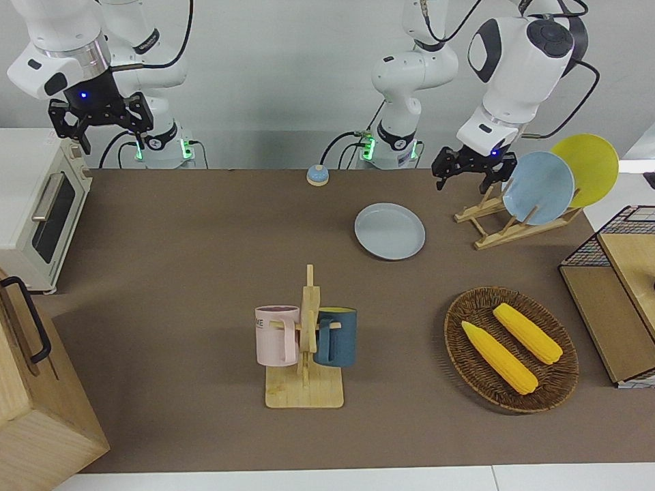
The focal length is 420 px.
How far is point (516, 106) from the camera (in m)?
0.668
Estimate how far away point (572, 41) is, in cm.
60.2
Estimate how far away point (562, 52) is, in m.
0.597
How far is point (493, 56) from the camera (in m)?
0.667
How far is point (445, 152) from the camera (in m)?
0.809
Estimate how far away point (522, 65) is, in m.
0.619
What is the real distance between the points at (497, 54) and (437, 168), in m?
0.230
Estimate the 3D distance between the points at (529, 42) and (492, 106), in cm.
10.8
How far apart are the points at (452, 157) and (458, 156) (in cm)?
1.0
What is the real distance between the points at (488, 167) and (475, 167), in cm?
2.5
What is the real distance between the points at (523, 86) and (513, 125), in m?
0.075
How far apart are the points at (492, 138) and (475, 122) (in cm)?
4.2
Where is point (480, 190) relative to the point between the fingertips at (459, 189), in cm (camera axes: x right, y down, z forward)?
4.2, 0.4, -0.6
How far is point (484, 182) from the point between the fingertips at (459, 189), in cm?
4.9
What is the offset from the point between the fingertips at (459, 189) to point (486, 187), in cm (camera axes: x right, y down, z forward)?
4.4, -0.1, -2.7
